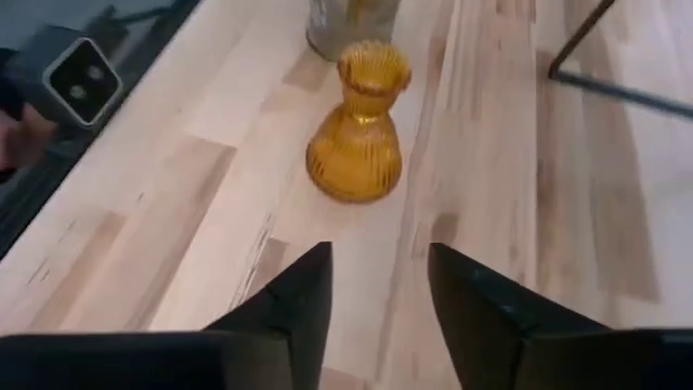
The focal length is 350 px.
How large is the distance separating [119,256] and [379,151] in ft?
0.560

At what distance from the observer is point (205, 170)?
9.56 inches

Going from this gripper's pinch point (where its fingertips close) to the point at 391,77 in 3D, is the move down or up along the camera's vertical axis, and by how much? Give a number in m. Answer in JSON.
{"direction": "up", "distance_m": 0.078}

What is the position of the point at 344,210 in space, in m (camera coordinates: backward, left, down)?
(-0.241, 0.005, 0.011)

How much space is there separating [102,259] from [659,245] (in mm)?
380

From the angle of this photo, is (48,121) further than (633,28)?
No

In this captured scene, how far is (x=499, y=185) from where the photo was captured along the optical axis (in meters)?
0.266

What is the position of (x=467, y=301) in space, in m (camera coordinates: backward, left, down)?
(-0.078, -0.025, 0.024)

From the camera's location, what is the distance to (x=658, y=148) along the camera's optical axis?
0.302 meters

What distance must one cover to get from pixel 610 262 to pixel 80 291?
0.341 meters

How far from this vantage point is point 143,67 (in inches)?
10.77

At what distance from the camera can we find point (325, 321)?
88mm

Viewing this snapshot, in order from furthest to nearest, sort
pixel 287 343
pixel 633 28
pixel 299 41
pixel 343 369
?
pixel 633 28
pixel 299 41
pixel 343 369
pixel 287 343

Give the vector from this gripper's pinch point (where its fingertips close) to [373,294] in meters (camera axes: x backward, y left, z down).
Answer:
(-0.107, -0.002, 0.043)

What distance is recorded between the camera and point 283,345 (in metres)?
0.053

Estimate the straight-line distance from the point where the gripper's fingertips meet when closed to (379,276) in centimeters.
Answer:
11.8

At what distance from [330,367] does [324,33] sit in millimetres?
246

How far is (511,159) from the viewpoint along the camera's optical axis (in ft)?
0.915

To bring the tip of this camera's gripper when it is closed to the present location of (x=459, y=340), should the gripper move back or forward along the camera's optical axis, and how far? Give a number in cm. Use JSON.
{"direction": "back", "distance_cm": 2.6}

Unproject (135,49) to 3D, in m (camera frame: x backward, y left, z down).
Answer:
(-0.279, 0.174, -0.117)

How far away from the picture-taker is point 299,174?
25.0 centimetres

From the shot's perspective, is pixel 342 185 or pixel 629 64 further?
pixel 629 64

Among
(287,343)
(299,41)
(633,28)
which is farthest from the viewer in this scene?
(633,28)

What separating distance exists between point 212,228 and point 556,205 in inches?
9.68

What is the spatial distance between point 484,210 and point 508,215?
1.8 cm

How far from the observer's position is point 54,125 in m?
0.229
